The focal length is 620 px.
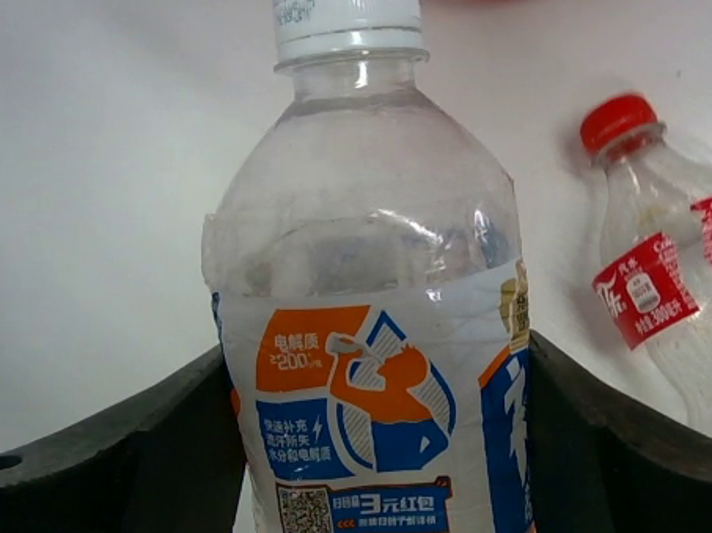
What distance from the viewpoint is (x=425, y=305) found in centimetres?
10.6

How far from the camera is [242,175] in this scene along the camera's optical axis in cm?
12.6

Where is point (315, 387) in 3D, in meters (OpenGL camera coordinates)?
(-0.007, -0.021, -0.110)

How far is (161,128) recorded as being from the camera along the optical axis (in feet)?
1.072

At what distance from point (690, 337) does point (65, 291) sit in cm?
29.5

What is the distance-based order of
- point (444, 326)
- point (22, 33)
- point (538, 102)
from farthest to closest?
point (22, 33)
point (538, 102)
point (444, 326)

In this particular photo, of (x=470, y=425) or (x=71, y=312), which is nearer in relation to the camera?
(x=470, y=425)

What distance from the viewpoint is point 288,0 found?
0.386 ft

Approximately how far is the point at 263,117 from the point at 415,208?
0.718 ft

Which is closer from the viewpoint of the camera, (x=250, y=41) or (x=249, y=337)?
(x=249, y=337)

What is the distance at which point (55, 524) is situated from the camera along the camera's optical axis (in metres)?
0.066

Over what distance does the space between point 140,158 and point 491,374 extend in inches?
10.52

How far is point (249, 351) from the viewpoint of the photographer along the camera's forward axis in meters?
0.114

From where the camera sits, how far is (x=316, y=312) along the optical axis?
0.108 metres

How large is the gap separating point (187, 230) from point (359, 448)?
0.228m

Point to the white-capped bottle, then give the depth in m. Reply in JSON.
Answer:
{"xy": [359, 356], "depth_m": 0.108}

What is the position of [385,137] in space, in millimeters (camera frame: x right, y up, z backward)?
(6, 24, -116)

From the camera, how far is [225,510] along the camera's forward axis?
4.84 inches
